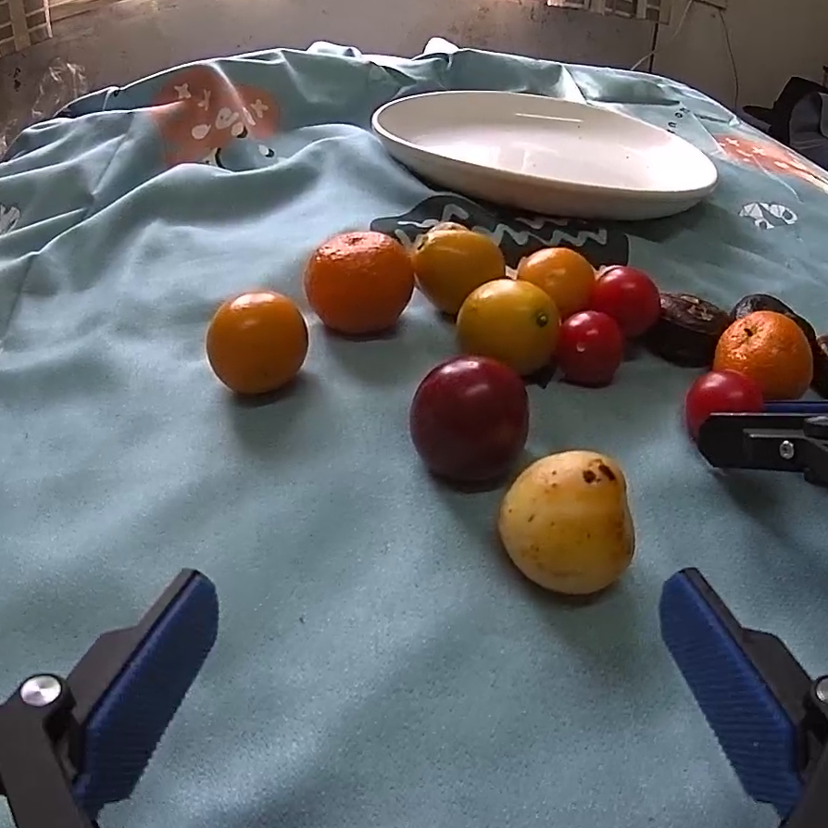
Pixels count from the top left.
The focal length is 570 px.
Suppose the picture is rotated 270 degrees clockwise. Is the tangerine at x=259, y=332 then in the bottom or top half?
Bottom.
Is it false that the tangerine at x=259, y=332 sits right of the photo's centre?
Yes.
Which side of the tomato at x=624, y=294 do I nudge, left or right, so it ends up closer to the middle of the image?
Right.
In a left-to-right mirrored copy of this picture, which half holds the part of the white plate at x=558, y=156: right or left?
Left.
